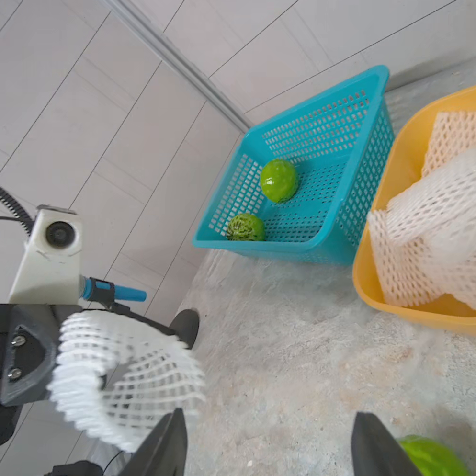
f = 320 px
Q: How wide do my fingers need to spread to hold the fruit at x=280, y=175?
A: 7.0cm
